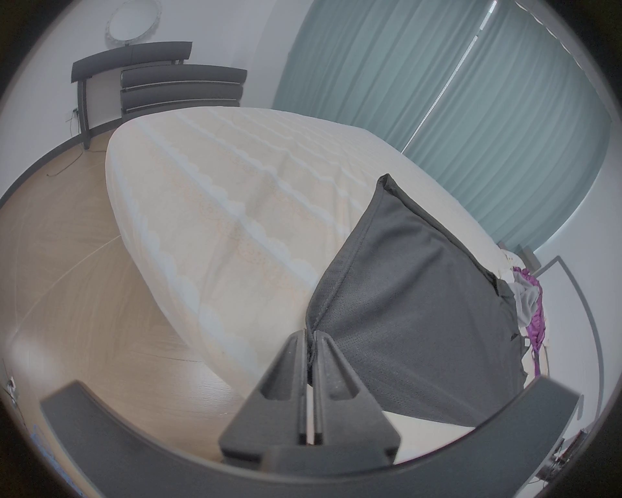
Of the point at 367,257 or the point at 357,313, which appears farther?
the point at 367,257

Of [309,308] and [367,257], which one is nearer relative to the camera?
[309,308]

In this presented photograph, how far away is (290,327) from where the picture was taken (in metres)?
0.107

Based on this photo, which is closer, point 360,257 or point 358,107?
point 360,257

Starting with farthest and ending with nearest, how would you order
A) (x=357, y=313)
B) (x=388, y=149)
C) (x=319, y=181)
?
(x=388, y=149) > (x=319, y=181) > (x=357, y=313)

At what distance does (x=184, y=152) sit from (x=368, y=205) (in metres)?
0.269

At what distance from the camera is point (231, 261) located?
118 mm

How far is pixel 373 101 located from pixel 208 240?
5.965 feet

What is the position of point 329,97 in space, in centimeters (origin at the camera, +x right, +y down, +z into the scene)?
(19.2, -154.3, 135.0)

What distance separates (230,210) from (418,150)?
1685 mm

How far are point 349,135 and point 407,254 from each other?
0.635 m

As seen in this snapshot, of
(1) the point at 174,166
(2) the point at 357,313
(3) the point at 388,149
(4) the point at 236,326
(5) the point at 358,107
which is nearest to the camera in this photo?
(4) the point at 236,326

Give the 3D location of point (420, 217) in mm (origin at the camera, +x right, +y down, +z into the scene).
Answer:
(211, -61, 285)

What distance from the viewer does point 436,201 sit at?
1.701ft

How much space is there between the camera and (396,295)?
15.5cm

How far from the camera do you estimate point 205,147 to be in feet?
0.620

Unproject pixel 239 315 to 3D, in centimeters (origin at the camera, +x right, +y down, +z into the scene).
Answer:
(-4.6, 4.4, 10.0)

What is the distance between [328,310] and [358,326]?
0.030 m

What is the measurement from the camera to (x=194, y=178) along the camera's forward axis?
14.9 centimetres

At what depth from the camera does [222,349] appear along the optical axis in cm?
9.1

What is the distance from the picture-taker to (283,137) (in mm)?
306

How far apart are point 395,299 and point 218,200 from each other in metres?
0.197

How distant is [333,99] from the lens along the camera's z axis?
133.8 cm
